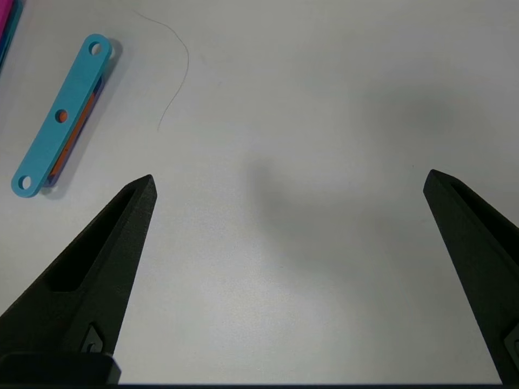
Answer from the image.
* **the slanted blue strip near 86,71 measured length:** 118 mm.
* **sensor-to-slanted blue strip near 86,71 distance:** 230 mm.
